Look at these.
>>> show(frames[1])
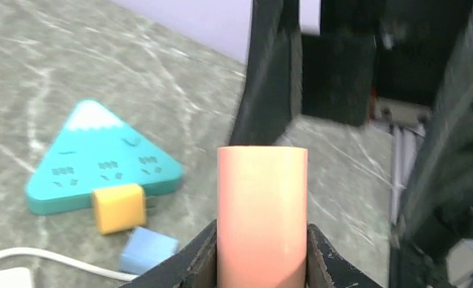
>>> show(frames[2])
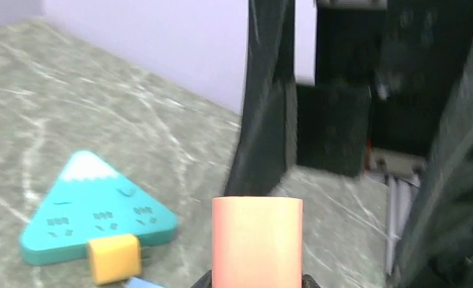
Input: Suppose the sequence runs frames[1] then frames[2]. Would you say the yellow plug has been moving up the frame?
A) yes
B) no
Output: B
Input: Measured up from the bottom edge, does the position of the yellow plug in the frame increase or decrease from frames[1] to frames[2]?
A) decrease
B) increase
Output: A
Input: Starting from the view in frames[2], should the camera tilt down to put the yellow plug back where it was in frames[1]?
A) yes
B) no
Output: A
